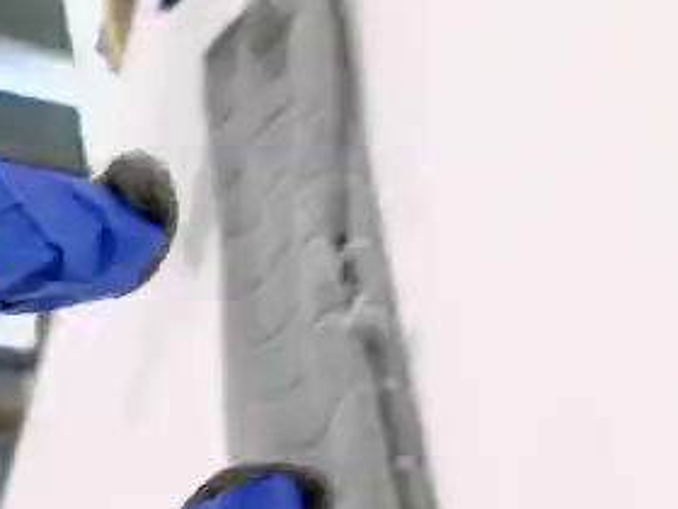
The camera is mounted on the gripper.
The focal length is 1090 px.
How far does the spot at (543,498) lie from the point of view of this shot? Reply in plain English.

Depth: 25.5 cm.

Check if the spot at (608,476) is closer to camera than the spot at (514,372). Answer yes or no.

Yes

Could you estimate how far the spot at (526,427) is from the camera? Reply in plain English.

The spot at (526,427) sits about 26.8 cm away.

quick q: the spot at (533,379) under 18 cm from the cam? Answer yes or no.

No

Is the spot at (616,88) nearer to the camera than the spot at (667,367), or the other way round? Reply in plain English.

Going with the spot at (667,367).

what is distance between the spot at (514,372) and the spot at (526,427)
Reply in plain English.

Around 1.7 cm, point to point.

